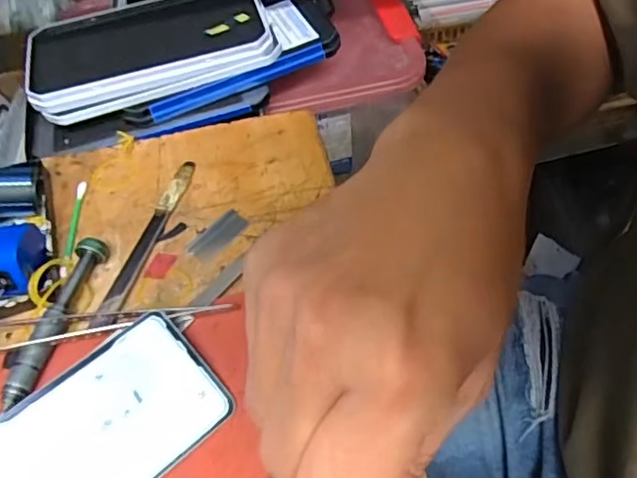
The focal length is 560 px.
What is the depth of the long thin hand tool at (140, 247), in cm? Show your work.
Edge pixels: (193, 162), (99, 326)
Real size across the line of sight ~ 11.6 cm
Size in the image = sqrt((193 - 99)**2 + (326 - 162)**2) = 189 px
Depth = focal length * real size / size in the image = 560 * 11.6 / 189 = 34.4 cm
